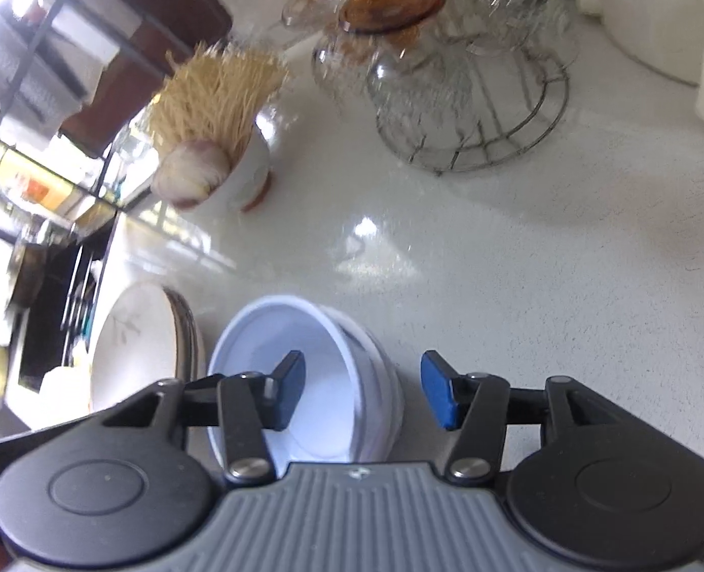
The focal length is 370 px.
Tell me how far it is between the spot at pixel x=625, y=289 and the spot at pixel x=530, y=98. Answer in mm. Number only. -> 159
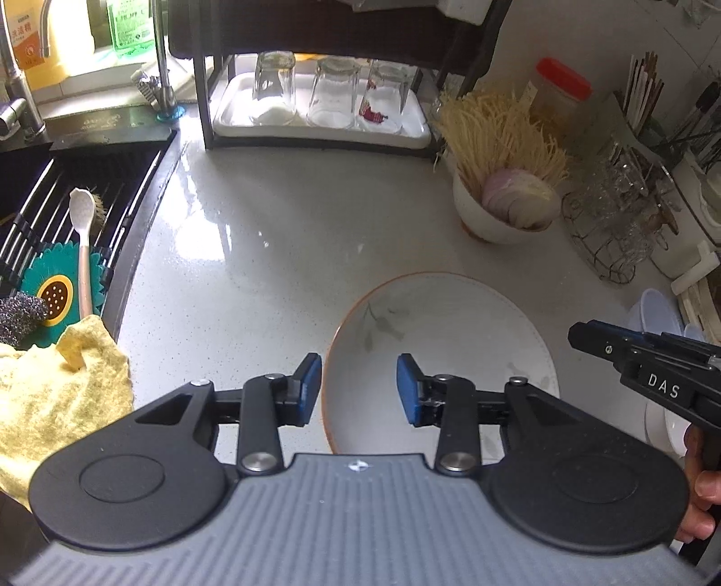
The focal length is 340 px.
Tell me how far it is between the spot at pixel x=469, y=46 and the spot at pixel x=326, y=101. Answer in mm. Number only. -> 194
